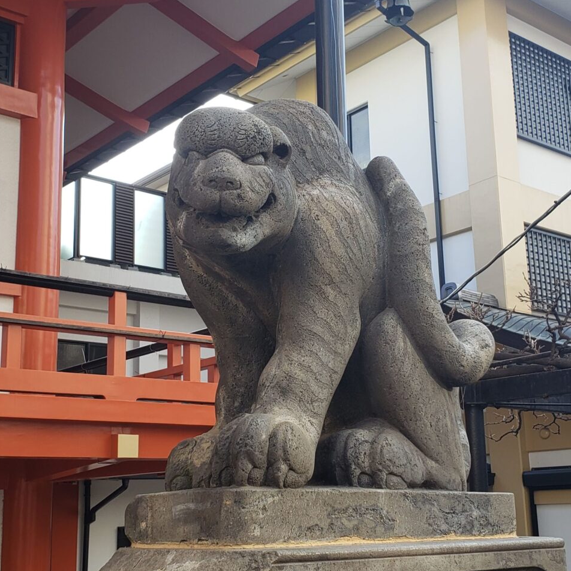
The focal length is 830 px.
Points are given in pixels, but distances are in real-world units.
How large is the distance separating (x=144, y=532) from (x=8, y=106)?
20.3 ft

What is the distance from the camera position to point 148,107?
11020 mm

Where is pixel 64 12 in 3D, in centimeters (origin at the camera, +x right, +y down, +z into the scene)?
(-216, -266, 811)

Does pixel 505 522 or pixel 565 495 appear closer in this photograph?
pixel 505 522

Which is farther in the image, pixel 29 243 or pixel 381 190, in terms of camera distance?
pixel 29 243

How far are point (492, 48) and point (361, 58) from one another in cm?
248

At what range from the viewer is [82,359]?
11.6m

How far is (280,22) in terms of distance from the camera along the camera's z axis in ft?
31.2

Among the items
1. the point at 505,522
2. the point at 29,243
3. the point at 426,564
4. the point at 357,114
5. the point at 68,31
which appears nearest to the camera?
the point at 426,564

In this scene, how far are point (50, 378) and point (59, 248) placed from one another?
2.35 meters

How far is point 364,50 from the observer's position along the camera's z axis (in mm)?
12728

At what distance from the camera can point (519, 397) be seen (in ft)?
21.4

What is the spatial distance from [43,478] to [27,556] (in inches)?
29.4

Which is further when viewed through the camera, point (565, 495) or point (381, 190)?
point (565, 495)

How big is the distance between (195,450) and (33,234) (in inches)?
218

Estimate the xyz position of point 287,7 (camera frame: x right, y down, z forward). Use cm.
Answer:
(2, -311, 930)

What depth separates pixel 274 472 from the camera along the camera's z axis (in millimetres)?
2038

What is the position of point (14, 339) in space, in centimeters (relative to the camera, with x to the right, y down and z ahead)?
(-184, 37, 564)

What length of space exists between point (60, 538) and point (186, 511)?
7.23 metres

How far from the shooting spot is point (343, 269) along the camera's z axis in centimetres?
239

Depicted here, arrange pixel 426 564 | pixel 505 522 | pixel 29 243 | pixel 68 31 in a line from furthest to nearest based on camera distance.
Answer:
pixel 68 31
pixel 29 243
pixel 505 522
pixel 426 564

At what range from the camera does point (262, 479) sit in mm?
2042

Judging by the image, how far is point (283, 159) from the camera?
7.78ft
